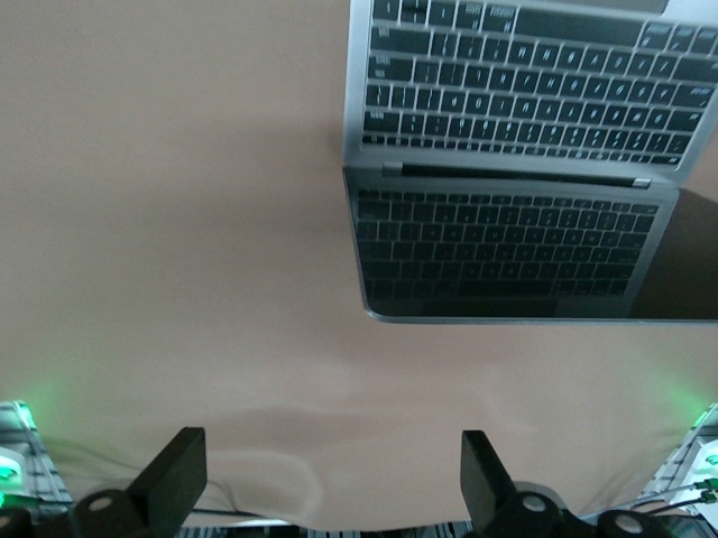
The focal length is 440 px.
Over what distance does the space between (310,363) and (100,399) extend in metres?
0.23

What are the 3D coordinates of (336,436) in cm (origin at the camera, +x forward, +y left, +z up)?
(52.5, 3.2, -19.7)

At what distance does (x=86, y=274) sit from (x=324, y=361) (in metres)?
0.24

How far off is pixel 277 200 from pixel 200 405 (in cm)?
26.0

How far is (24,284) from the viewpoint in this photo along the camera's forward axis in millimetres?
377

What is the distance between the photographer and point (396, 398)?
1.633ft

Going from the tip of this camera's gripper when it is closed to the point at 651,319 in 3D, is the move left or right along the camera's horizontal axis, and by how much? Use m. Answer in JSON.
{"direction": "right", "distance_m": 0.148}

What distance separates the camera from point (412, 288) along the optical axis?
19.9 cm

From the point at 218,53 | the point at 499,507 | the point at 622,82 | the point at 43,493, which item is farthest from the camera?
the point at 43,493

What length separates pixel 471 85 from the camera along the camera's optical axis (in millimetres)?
318

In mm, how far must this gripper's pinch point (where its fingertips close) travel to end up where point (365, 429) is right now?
379

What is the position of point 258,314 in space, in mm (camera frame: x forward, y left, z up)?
(417, 100, -39)

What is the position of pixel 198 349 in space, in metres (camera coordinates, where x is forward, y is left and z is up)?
(0.433, 0.164, -0.075)

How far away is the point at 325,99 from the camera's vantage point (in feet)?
1.05

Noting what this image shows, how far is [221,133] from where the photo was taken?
1.068 feet

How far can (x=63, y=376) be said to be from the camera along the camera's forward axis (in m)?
0.44

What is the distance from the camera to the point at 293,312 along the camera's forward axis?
42.0 cm

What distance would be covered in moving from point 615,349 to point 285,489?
0.45 metres

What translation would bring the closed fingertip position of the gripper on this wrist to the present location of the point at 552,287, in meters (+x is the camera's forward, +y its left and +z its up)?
(0.057, -0.107, 0.055)

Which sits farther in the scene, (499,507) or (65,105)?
(65,105)

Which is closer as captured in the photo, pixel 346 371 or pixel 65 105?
pixel 65 105

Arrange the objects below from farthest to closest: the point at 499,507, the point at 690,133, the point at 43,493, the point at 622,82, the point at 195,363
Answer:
the point at 43,493
the point at 195,363
the point at 690,133
the point at 622,82
the point at 499,507

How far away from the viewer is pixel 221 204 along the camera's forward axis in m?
0.35

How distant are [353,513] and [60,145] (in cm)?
57.7

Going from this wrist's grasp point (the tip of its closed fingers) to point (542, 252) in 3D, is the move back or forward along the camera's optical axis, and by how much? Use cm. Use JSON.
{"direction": "forward", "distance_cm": 8.9}

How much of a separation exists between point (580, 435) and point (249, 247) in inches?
19.44

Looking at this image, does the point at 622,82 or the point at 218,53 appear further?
the point at 622,82
